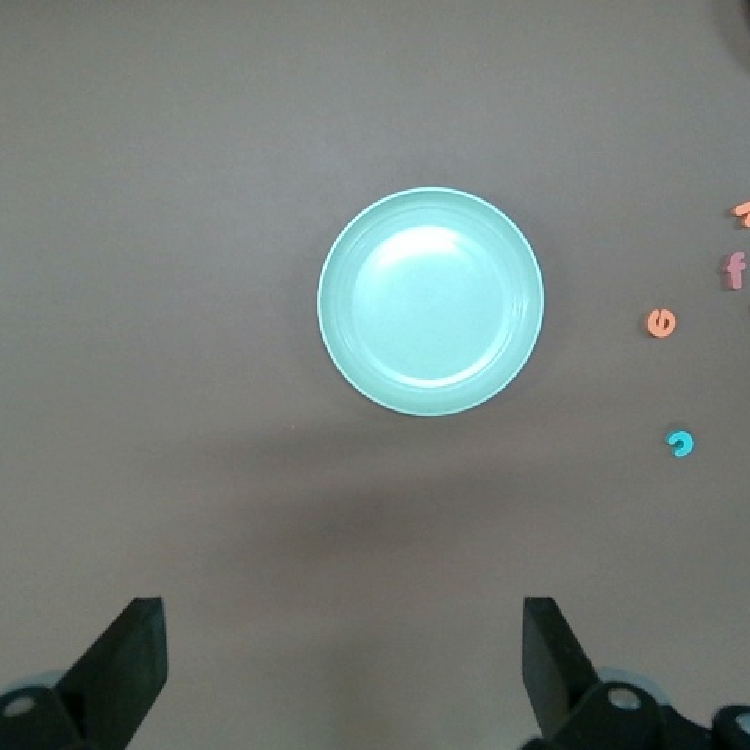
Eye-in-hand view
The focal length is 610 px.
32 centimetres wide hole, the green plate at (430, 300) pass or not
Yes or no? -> yes
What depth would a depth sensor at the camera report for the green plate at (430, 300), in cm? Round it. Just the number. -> 54
